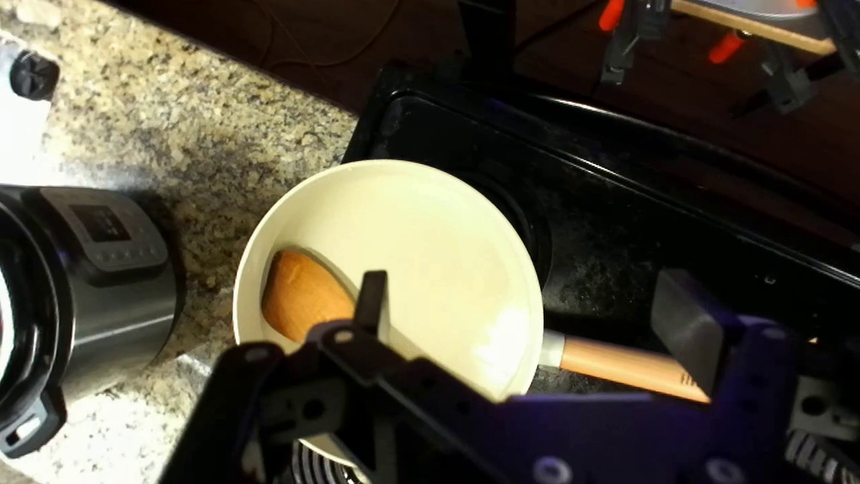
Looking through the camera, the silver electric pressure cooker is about 43.8 centimeters away.
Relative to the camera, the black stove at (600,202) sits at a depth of 47.7 centimeters.
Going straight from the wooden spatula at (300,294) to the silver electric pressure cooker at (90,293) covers 18.0 centimeters.
